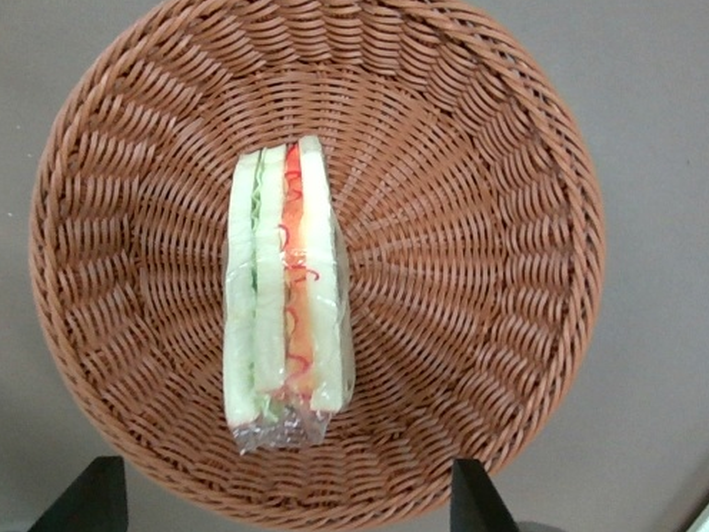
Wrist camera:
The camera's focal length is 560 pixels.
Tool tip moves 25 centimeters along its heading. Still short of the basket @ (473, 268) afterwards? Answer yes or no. No.
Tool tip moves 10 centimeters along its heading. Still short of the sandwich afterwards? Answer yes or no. No.
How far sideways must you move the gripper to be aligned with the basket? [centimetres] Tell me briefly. Around 9.3 centimeters to the right.
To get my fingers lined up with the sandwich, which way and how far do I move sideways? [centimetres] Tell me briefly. Close to 0.7 centimeters to the left.
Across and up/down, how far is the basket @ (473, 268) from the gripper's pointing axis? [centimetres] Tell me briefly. Shift 9.3 centimeters to the right and 3.8 centimeters up.
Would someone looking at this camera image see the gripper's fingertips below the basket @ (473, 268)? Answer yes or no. Yes.
